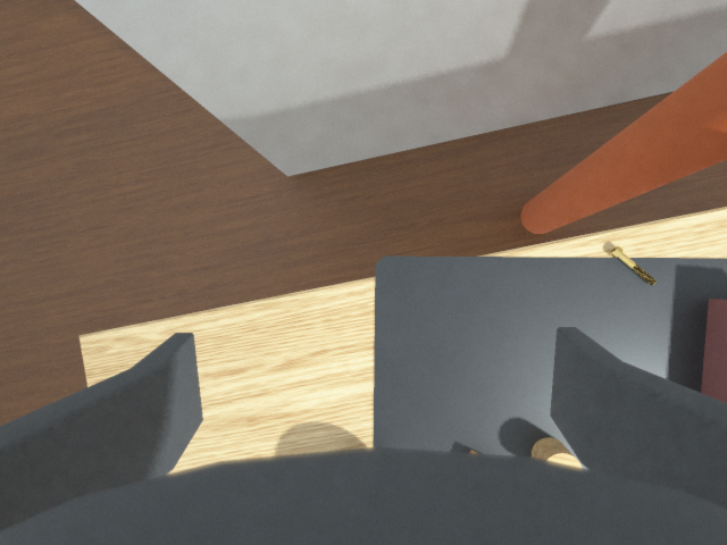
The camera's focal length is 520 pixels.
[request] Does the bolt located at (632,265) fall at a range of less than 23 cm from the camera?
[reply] No
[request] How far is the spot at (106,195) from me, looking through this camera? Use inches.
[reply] 55.3 in
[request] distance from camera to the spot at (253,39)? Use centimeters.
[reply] 65.2 cm
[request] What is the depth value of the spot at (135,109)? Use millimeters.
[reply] 1401 mm
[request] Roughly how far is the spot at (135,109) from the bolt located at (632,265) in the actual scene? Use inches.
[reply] 54.5 in
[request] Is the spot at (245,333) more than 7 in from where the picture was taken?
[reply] Yes
